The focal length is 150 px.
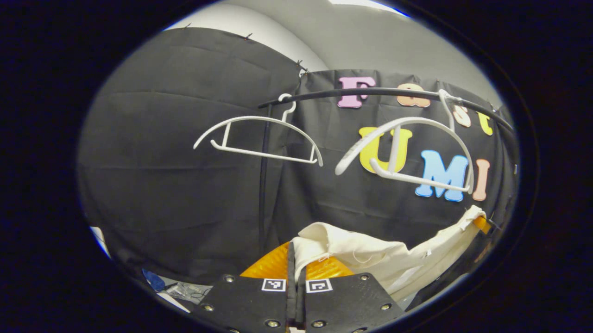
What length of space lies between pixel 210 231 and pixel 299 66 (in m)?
1.739

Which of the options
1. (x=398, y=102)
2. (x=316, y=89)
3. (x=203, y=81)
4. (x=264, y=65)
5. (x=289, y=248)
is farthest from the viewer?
(x=316, y=89)

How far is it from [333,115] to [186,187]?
3.390ft

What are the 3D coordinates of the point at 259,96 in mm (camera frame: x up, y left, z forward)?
(562, 251, 873)

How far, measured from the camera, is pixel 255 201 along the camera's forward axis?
3.014ft

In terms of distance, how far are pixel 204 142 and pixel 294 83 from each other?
0.978 m

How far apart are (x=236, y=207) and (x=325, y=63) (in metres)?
3.006

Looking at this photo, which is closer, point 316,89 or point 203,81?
point 203,81

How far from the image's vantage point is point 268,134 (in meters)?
0.446

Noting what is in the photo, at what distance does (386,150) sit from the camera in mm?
727

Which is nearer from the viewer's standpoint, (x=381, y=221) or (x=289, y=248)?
(x=289, y=248)

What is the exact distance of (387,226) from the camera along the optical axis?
0.643 metres

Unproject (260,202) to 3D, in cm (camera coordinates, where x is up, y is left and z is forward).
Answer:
(-14.4, 13.5, 53.8)

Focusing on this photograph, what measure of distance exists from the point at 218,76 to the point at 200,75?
12.0cm

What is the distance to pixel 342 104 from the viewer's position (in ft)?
3.058

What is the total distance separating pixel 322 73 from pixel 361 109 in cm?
58.2

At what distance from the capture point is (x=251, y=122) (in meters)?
0.855

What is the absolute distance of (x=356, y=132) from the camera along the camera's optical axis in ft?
2.849

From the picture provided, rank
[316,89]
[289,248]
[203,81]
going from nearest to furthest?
[289,248], [203,81], [316,89]

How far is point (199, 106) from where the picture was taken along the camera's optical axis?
1.884ft

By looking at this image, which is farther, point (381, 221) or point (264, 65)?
point (264, 65)

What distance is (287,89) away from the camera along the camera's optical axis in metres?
1.069

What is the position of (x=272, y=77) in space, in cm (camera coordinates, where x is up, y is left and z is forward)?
(81.0, 18.6, 92.7)
